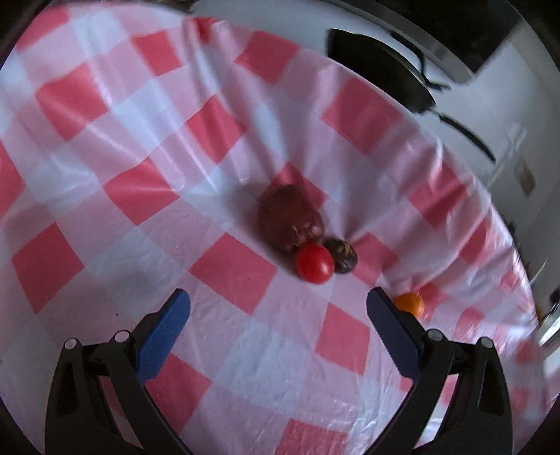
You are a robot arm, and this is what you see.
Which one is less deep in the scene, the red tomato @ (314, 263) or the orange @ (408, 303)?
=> The red tomato.
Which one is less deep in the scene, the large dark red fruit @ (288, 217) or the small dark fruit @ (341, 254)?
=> The large dark red fruit.
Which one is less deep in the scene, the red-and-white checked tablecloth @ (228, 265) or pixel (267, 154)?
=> The red-and-white checked tablecloth @ (228, 265).
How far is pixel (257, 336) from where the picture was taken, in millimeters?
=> About 136 mm.
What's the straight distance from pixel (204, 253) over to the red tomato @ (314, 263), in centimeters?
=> About 8.9 cm.
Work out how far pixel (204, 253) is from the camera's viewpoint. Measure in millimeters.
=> About 162 mm.
